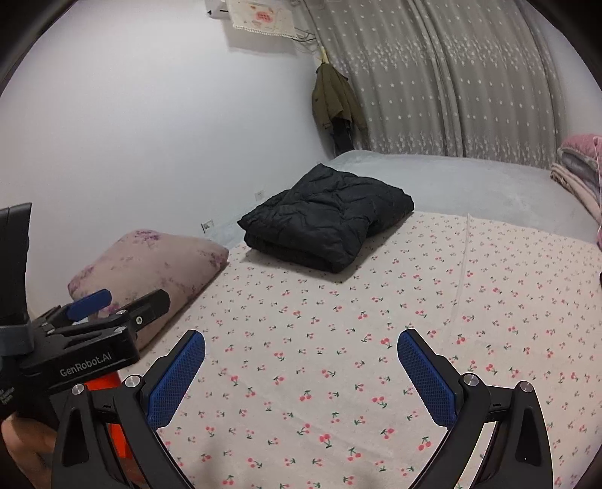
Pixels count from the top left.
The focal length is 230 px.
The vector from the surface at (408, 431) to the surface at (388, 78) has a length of 288 cm.
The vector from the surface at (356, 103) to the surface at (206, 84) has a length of 160 cm.
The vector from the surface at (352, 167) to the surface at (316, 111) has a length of 143 cm.
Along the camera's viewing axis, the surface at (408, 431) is 18 cm out.
